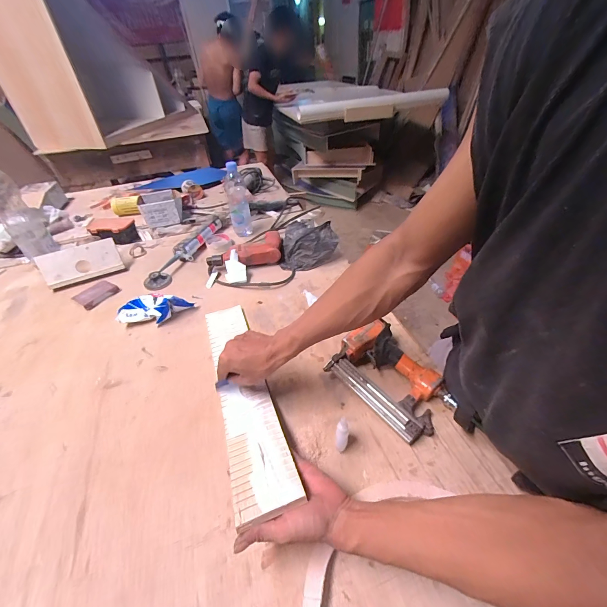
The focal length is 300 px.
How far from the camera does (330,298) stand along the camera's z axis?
463 millimetres

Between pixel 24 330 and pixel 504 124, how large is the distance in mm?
991

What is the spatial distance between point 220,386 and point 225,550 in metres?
0.248

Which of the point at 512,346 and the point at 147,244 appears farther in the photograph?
the point at 147,244

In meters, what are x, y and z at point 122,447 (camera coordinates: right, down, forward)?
(-0.309, 0.246, 0.518)

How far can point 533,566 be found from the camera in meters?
0.253

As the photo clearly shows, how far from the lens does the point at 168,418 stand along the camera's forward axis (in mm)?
562

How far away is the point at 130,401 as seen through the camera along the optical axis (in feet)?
1.928

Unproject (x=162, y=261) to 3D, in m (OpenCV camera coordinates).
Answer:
(-0.436, -0.129, 0.939)

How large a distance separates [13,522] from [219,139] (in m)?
2.727

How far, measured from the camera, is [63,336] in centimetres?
71.8

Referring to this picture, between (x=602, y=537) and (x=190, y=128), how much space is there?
9.296 ft

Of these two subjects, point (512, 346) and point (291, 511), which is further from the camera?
point (291, 511)

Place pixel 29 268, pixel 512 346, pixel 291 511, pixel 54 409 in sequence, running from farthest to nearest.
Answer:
1. pixel 29 268
2. pixel 54 409
3. pixel 291 511
4. pixel 512 346

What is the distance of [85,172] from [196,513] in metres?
2.539

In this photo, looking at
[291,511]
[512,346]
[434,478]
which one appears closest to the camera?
[512,346]

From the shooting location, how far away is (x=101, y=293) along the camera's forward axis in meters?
0.810

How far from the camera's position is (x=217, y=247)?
3.232 feet

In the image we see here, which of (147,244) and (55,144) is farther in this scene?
(55,144)

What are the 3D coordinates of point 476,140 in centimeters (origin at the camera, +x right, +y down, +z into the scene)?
(15.6, -14.7, 27.4)

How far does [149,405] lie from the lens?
58.0cm

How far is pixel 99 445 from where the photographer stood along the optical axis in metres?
0.520

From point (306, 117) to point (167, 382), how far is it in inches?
87.71
